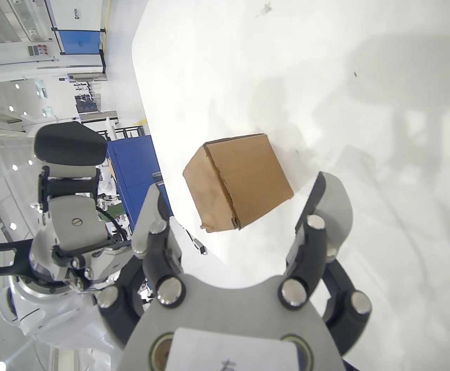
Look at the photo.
the brown corrugated carton aperture needed: 0.11 meters.
the brown corrugated carton depth (from camera): 0.16 meters.
